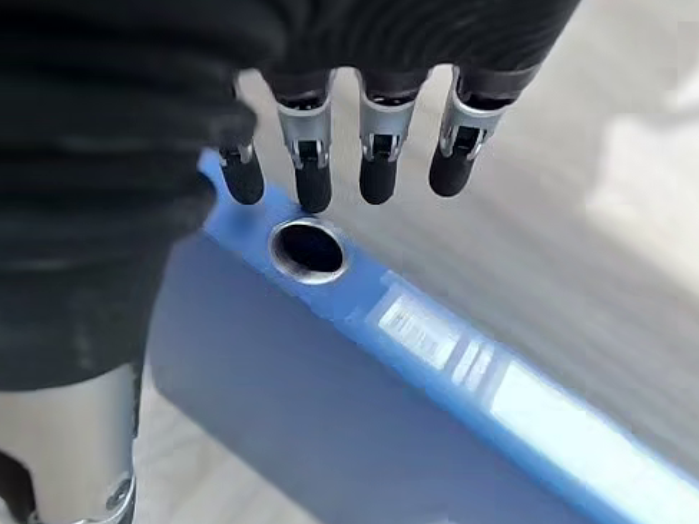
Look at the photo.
Say which is more distant from the camera: point (593, 254) or point (7, 355).
point (593, 254)
Which one is more distant from the lens: point (553, 246) or point (199, 400)?
point (199, 400)
What's the depth of point (587, 388) in this frame, in cm?
around 25.9 cm
Which of these two is further from the camera: point (583, 33), point (414, 86)?
point (583, 33)
What's the distance between point (553, 246) and point (583, 33), in cm?
around 8.8 cm
